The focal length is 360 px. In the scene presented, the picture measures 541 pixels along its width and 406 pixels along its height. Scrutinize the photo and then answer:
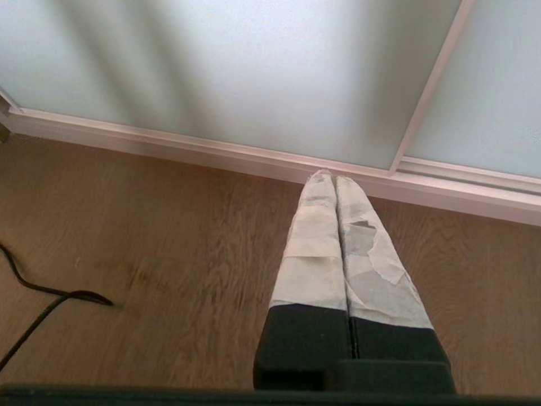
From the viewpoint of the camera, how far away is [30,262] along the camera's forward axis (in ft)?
2.430

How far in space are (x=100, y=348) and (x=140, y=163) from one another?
1.251 ft

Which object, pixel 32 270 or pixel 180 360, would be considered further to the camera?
pixel 32 270

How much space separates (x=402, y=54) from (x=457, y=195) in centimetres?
34.9

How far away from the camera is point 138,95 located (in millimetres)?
668

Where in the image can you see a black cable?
(20, 282)

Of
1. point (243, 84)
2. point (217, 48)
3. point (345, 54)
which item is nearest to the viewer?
point (345, 54)

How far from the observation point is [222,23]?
0.479m

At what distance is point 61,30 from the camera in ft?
1.862

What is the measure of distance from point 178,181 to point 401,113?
0.481 m

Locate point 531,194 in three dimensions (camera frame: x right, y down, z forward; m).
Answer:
(0.487, -0.015, 0.636)

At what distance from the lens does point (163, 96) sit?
65.3cm

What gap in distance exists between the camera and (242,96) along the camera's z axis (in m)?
0.600

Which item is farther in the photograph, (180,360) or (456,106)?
(180,360)

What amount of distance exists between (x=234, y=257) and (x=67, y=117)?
1.531 feet

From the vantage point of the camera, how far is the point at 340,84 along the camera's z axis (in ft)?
1.714

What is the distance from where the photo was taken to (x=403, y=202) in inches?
29.36

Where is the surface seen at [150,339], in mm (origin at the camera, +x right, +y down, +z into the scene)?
(-214, 245, 665)
